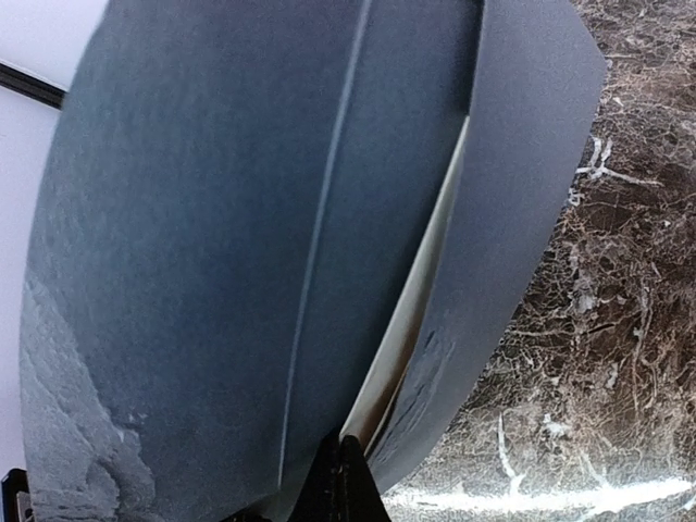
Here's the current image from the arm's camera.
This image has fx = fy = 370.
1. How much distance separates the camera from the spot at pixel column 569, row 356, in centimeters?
From where the picture was taken, the spot at pixel column 569, row 356 is about 19.6cm away.
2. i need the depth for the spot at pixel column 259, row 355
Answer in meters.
The camera sees the spot at pixel column 259, row 355 at a depth of 0.062m.
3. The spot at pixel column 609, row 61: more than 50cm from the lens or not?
Nope
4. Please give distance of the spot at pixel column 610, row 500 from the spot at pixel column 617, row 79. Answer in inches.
The straight-line distance between the spot at pixel column 610, row 500 and the spot at pixel column 617, row 79 is 11.4in.
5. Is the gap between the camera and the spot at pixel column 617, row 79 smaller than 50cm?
Yep
